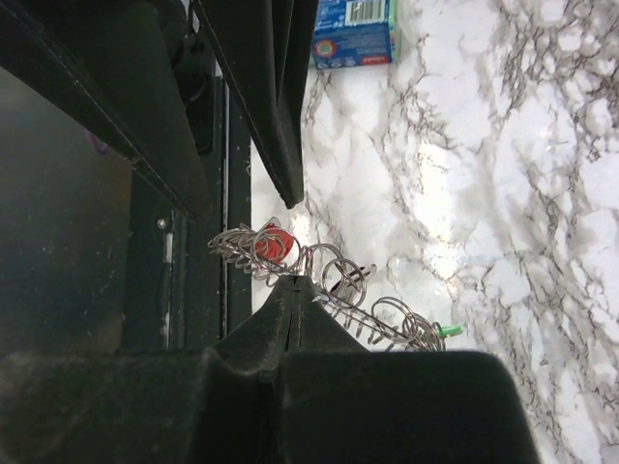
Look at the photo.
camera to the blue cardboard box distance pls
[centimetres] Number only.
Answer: 39.4
